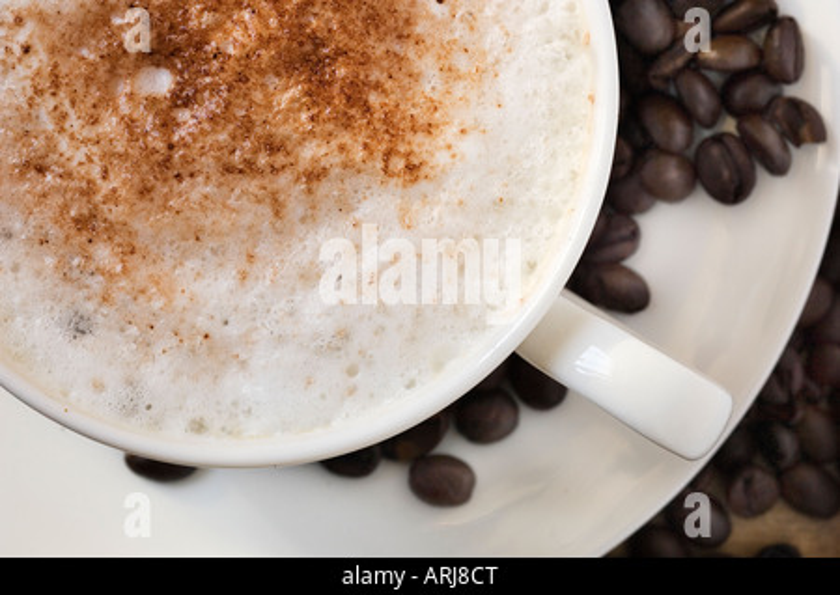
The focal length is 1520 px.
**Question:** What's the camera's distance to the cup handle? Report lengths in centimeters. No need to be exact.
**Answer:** 22

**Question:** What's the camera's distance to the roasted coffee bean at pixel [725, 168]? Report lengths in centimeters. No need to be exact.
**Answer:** 25

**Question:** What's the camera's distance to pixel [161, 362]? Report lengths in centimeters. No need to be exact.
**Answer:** 22

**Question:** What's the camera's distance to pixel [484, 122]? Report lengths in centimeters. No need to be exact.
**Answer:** 22

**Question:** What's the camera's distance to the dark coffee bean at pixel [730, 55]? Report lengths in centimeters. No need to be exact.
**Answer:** 25

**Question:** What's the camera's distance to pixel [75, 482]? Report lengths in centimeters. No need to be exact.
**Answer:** 26

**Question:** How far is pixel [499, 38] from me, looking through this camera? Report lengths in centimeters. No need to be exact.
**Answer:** 22

